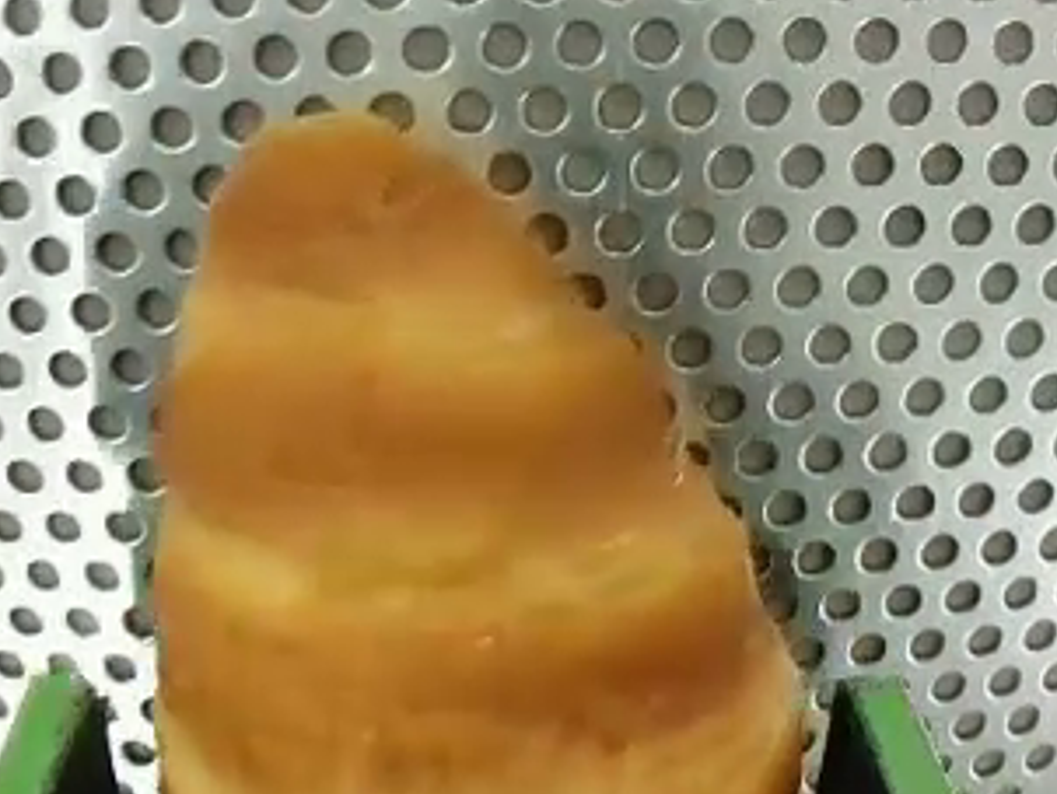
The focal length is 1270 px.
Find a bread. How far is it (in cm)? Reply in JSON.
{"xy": [463, 645], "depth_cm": 10.8}
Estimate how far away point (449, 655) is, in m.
0.108
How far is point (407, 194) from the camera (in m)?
0.113
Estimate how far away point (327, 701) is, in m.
0.110
